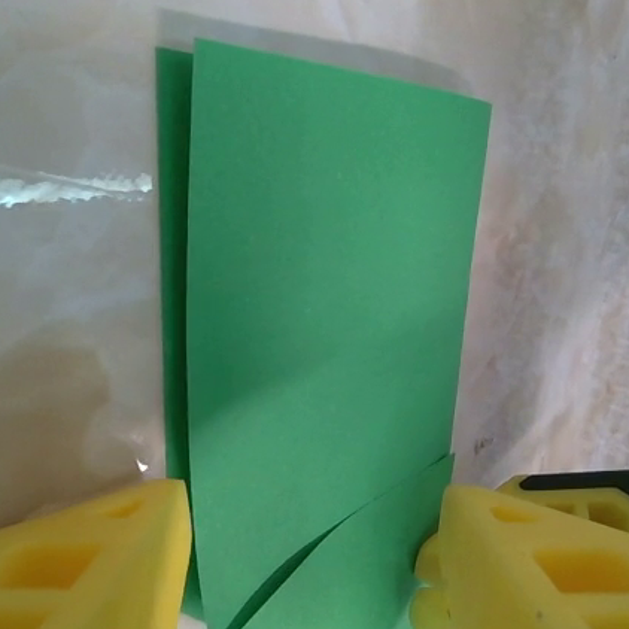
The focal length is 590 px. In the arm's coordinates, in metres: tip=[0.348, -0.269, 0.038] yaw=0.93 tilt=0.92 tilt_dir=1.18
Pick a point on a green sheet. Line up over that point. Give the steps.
Green sheet: at (336, 179)
Where the gripper would land: (234, 471)
Error right in the image ≈ 0.029 m
Error up in the image ≈ 0.050 m
Image right, in the arm's axes = (cos(yaw), sin(yaw)) = (cos(0.93), sin(0.93)) = (0.598, 0.802)
Image up, in the arm's axes = (-sin(yaw), cos(yaw)) = (-0.802, 0.598)
Move = error right × image right + error up × image up = 0.029 × (0.598, 0.802) + 0.050 × (-0.802, 0.598) = (-0.023, 0.053) m
New position = tip + move = (0.348, -0.269) + (-0.023, 0.053) = (0.325, -0.216) m
Distance to move = √((-0.023)² + 0.053²) = 0.058 m
Lined up to begin with (within 0.02 m)? 0.058 ≥ 0.02, so no
